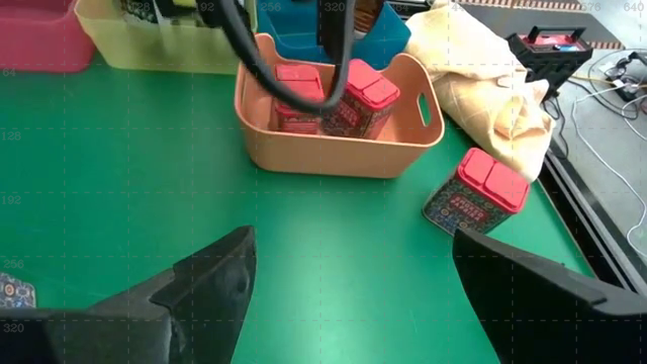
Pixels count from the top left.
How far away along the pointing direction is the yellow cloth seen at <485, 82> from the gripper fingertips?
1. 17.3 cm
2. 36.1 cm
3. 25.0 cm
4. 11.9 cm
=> 2.
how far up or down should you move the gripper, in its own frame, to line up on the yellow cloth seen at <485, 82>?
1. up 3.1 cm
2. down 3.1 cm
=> 1.
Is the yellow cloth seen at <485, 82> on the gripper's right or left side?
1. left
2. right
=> 2.
